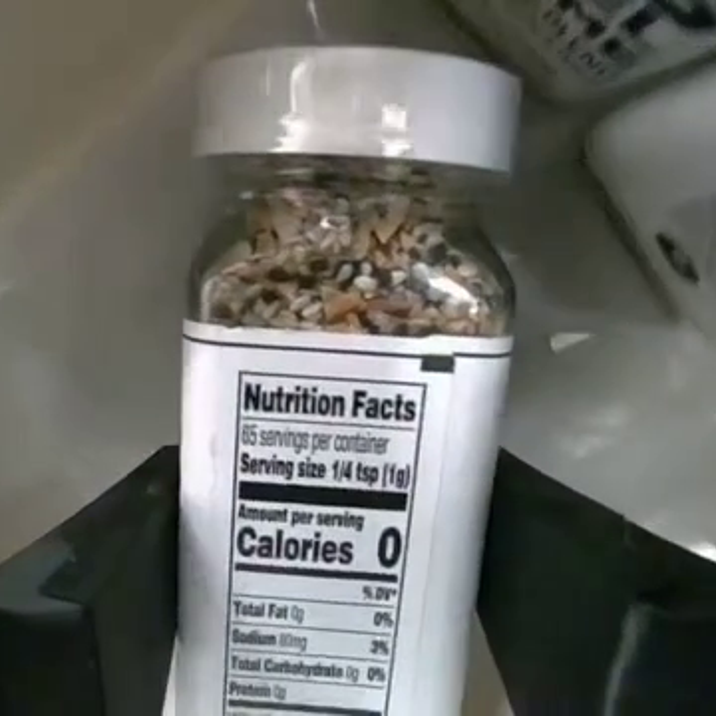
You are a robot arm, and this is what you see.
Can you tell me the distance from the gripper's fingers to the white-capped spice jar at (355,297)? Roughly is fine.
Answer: I'd put it at 0.04 meters.
